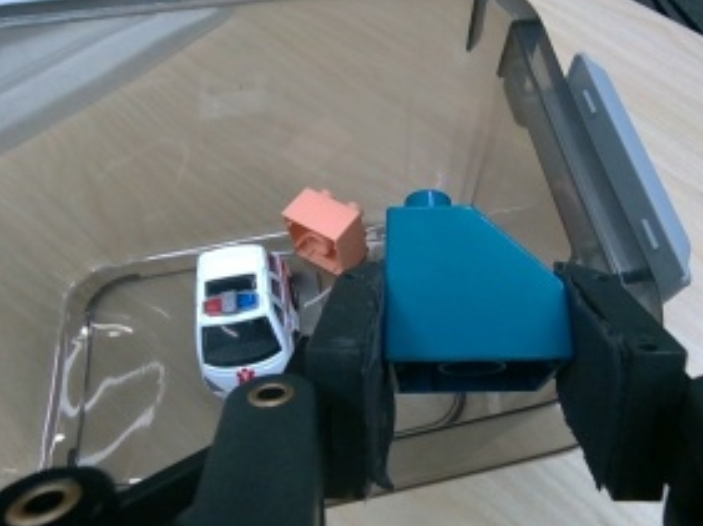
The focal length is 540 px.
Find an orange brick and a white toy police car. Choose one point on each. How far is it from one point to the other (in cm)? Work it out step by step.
Orange brick: at (325, 228), depth ≈ 24.8 cm
White toy police car: at (240, 320), depth ≈ 21.8 cm
Gap across the image ≈ 4.9 cm
Depth gap = 24.8 - 21.8 = 3.0 cm
Total distance = √(gap across the image² + depth gap²) = √(4.9² + 3.0²) = 5.7 cm
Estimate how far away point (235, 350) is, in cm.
22.2
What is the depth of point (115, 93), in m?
0.202
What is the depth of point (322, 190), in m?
0.273
